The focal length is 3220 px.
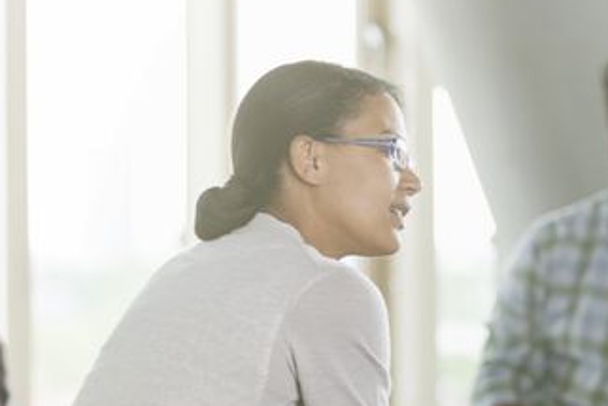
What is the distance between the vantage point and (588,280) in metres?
7.47

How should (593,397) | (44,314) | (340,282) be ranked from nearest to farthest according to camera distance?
(340,282) → (593,397) → (44,314)

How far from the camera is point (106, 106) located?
10132 mm

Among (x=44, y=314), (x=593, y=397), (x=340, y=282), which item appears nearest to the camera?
(x=340, y=282)

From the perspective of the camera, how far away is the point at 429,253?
10.8 metres

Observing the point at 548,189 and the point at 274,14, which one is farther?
the point at 274,14

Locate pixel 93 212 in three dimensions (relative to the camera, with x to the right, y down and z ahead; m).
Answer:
(-0.66, 0.03, 10.13)

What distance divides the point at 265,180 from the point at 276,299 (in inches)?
17.4

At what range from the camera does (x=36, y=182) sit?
9951 millimetres

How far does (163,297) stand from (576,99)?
450cm

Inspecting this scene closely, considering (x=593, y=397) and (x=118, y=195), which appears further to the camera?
(x=118, y=195)

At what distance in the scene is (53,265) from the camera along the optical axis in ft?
32.8

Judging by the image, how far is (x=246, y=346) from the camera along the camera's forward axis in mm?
3782

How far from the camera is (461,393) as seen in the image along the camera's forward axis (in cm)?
1093

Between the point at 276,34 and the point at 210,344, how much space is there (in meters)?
6.77

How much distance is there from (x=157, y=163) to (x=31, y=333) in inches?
29.4

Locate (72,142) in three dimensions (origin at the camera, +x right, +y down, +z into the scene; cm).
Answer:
(-72, -19, 1005)

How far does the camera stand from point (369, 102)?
14.0 ft

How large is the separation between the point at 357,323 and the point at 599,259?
373cm

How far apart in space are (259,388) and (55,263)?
6.28 m

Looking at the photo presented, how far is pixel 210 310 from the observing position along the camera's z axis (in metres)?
3.85

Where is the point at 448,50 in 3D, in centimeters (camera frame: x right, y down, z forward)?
(39, -41, 862)

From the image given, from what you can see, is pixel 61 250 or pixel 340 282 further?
pixel 61 250
